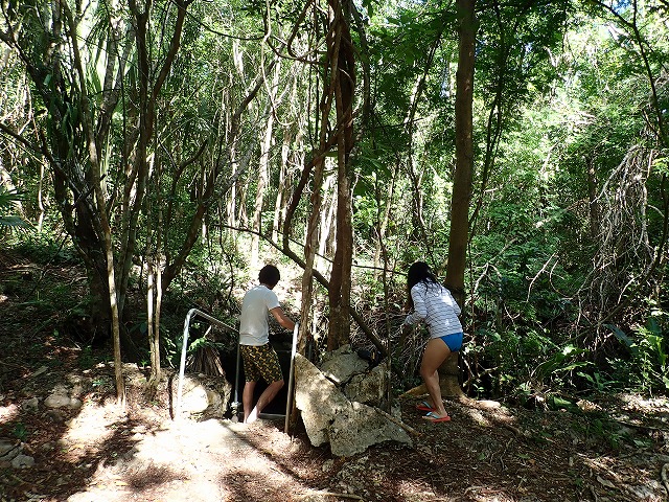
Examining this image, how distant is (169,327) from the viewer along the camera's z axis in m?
6.29

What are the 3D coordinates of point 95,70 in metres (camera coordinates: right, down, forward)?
(-2.55, -1.93, 5.10)

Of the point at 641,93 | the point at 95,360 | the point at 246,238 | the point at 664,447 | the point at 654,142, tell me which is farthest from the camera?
the point at 246,238

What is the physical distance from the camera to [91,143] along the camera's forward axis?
3.84 meters

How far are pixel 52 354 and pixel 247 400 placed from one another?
7.61 feet

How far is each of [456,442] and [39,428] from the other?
3.38 metres

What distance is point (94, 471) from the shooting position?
3414mm

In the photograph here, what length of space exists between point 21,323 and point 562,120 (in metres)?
9.20

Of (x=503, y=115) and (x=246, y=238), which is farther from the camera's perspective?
(x=246, y=238)

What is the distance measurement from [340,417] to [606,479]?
1932mm

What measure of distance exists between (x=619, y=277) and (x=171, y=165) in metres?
6.14

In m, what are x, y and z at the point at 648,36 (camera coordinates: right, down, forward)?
(5.26, -3.59, 7.98)

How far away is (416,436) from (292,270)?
8.97m

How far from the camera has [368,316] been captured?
8000 millimetres

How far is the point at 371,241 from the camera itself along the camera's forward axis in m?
11.9

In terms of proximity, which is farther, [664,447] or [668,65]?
[668,65]

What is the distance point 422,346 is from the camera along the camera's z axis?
649 cm

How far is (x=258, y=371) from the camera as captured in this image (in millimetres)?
4641

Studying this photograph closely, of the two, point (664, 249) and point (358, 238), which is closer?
point (664, 249)

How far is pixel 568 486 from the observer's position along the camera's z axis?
128 inches

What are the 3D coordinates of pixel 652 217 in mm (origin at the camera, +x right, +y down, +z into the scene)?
(4341, -463, 6508)

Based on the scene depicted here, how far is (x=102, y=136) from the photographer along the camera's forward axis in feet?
15.7

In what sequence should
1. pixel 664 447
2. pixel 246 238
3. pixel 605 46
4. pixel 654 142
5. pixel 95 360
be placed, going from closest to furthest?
pixel 664 447 → pixel 95 360 → pixel 654 142 → pixel 605 46 → pixel 246 238
